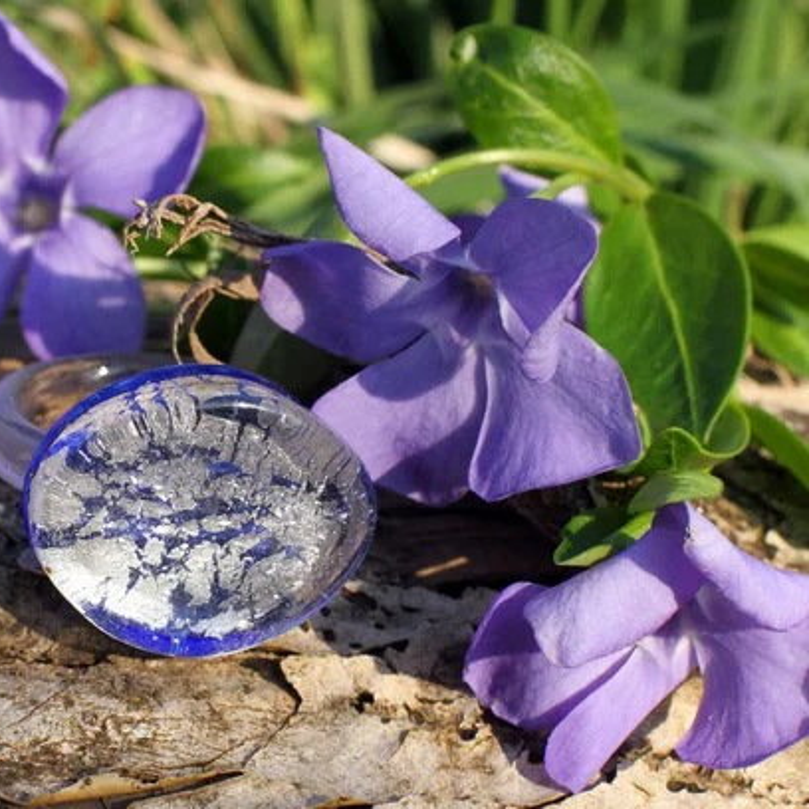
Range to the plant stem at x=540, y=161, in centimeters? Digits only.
18.8
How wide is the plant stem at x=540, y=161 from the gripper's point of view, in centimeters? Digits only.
0.2
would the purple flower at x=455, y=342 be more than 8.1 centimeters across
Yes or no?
no
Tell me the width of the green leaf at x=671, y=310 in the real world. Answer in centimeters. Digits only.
1.6
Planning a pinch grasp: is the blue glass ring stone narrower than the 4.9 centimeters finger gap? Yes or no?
yes
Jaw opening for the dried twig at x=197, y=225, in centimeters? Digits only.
0.3
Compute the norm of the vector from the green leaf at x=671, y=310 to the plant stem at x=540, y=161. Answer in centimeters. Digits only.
1.9
